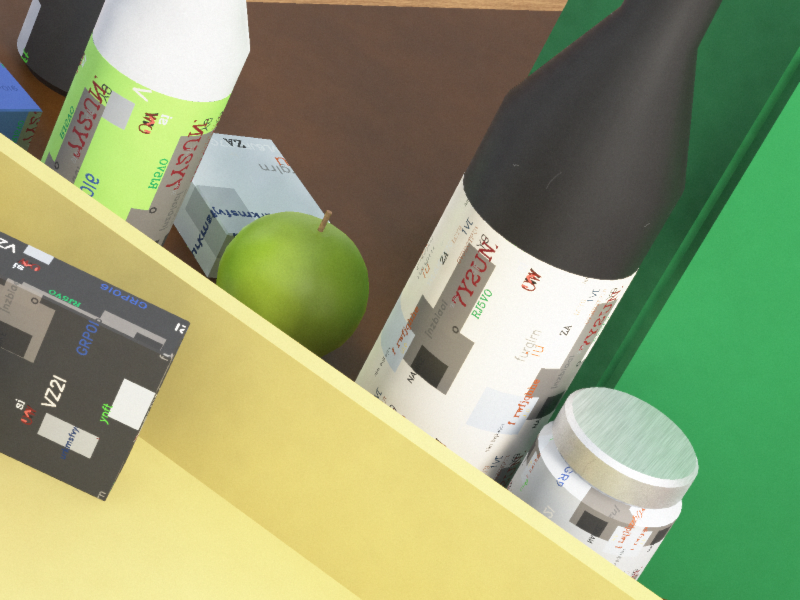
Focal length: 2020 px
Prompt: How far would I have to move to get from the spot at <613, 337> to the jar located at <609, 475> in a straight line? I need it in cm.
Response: 9.1

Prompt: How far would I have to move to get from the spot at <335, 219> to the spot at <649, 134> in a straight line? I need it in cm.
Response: 32.8

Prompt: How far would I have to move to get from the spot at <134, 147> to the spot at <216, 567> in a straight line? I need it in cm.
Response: 18.0

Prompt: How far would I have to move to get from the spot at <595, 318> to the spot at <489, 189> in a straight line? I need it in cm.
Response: 6.6

